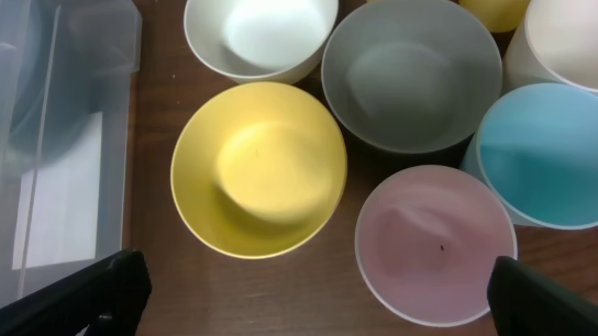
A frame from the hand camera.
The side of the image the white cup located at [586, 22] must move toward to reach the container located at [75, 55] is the left.
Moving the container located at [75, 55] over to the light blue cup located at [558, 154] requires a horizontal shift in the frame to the right.
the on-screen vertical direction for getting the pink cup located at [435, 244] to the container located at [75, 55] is up
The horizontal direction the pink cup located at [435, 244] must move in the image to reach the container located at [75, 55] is left.
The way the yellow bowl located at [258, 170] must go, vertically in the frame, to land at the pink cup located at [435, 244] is down.
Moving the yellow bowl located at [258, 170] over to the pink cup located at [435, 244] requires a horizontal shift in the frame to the right.
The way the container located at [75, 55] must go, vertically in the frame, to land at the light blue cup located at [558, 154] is down.
